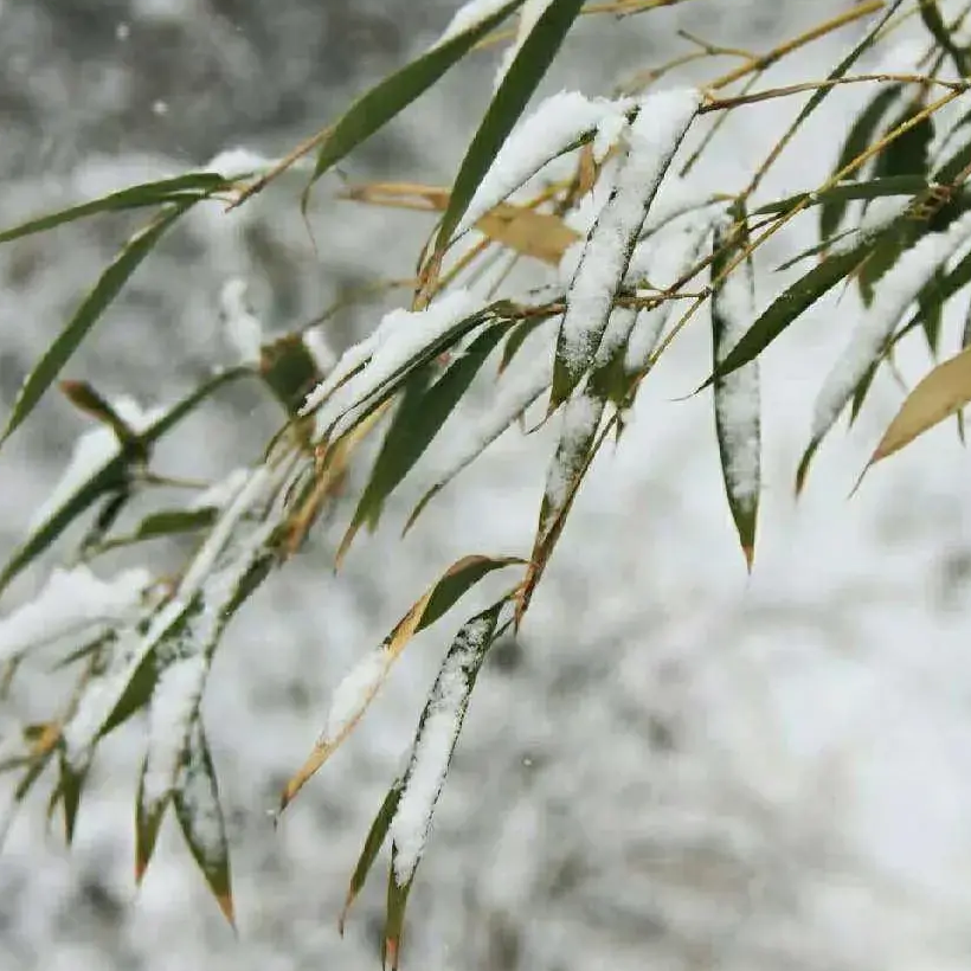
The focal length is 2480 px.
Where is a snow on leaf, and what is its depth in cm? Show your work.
Pixel: (617, 230)
Endpoints: (555, 396), (672, 90)
Span in pixels = sqrt((672 - 555)^2 + (396 - 90)^2) = 328 px
Actual span: about 8.8 cm
Distance from the camera = focal length * actual span / span in pixels = 2480 * 8.8 / 328 = 66.5 cm
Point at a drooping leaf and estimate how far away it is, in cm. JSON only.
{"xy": [82, 325], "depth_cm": 78.1}
